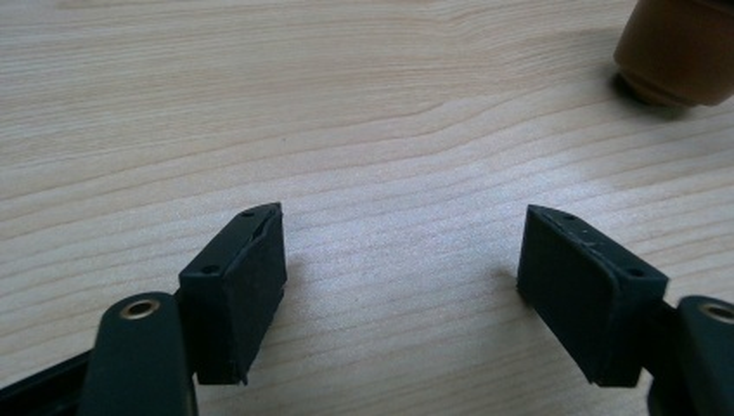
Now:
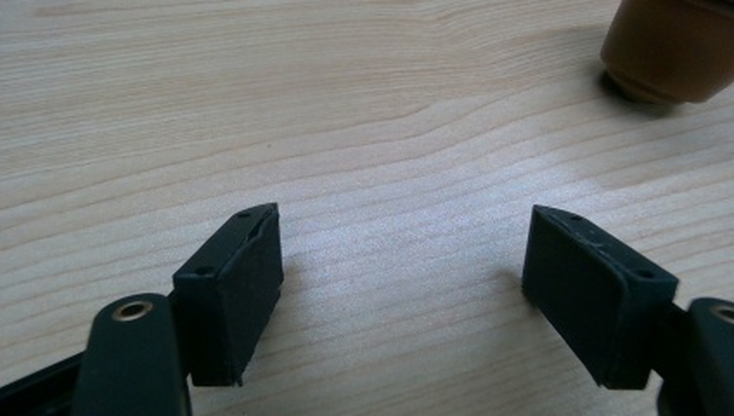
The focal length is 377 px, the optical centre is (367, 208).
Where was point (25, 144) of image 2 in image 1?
[46, 133]
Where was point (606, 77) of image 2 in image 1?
[620, 78]
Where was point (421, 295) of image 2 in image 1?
[432, 289]
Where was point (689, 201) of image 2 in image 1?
[701, 203]
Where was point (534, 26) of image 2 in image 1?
[547, 28]
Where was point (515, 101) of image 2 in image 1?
[527, 101]
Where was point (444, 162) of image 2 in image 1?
[456, 159]
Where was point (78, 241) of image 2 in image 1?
[96, 228]
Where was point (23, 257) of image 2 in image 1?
[43, 242]
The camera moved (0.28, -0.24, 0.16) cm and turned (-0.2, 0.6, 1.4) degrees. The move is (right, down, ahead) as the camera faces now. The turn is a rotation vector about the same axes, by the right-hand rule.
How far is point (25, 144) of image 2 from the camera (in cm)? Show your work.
Match in image 1: (46, 133)
Lens distortion: small
With the camera's turn undone = (46, 133) rotated by (0.2, -0.6, -1.4) degrees = (37, 139)
Disparity in x = 37 - 25 = 12 px
Pixels from centre = 37 - 367 = -330 px
Depth = (focal length * move right - pixels from centre * move ahead) / disparity = (377 * 0.28 - (-330) * 0.16) / 12 = (105.56 - (-52.8)) / 12 = 158.36 / 12 = 13.2 cm
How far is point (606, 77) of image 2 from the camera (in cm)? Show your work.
Match in image 1: (620, 78)
Lens distortion: small
With the camera's turn undone = (620, 78) rotated by (0.2, -0.6, -1.4) degrees = (611, 71)
Disparity in y = 71 - 77 = -6 px, too small to triangulate
Depth ≈ 14.9 cm
